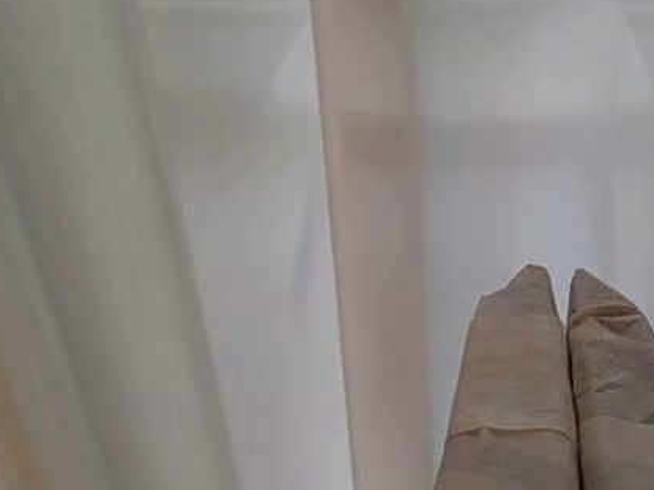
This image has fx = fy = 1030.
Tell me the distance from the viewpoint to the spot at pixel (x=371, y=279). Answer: 62.7 cm
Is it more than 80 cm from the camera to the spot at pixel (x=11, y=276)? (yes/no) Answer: no
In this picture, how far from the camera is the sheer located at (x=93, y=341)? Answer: 66.6 cm
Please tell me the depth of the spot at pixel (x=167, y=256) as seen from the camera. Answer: 63.4 cm
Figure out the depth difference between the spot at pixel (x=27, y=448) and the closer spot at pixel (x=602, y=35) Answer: 15.4 cm
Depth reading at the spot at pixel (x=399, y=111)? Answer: 57.7 cm
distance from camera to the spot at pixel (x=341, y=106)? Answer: 57.6 cm
